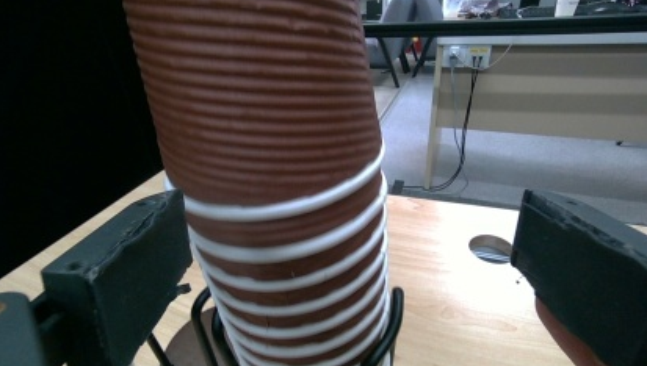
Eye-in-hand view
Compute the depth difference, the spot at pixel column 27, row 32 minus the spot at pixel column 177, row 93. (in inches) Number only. 30.1
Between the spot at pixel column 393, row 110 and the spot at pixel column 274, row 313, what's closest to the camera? spot at pixel column 274, row 313
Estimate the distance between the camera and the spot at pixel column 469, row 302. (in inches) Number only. 13.0
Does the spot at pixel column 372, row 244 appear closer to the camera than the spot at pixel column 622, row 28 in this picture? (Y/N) Y
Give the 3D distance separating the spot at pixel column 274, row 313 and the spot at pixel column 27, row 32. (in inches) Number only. 44.5
